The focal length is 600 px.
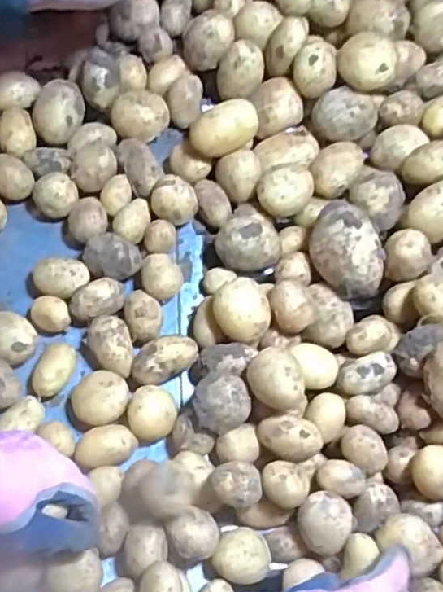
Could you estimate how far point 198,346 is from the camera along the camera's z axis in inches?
21.95

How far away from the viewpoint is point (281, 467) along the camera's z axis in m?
0.485

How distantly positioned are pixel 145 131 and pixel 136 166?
4.0 cm

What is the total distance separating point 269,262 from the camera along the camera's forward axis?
0.600 m

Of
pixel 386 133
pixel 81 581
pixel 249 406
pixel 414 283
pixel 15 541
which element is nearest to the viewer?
pixel 15 541

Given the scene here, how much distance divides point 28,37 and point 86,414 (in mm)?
418

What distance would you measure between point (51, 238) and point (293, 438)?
1.060ft

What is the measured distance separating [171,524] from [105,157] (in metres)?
0.359

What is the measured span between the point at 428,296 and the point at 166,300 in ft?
0.757

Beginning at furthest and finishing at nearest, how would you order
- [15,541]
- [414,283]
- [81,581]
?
[414,283], [81,581], [15,541]

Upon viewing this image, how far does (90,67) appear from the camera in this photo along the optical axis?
63.3 centimetres

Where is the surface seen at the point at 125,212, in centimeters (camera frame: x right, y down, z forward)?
(-9.6, -7.7, 60.5)

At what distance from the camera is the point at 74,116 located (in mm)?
653

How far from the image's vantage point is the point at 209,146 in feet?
2.038

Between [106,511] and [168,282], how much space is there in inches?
8.59

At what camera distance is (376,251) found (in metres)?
0.565

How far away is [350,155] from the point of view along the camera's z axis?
2.057ft

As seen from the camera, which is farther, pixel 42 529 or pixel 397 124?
pixel 397 124

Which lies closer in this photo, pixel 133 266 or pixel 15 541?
pixel 15 541

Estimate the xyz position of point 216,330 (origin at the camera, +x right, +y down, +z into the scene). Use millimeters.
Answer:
(-7, 34, 563)

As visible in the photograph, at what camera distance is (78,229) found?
59.8cm

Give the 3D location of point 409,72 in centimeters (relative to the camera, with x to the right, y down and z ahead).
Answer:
(17.1, -20.2, 67.3)

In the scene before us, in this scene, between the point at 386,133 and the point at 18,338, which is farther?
the point at 386,133
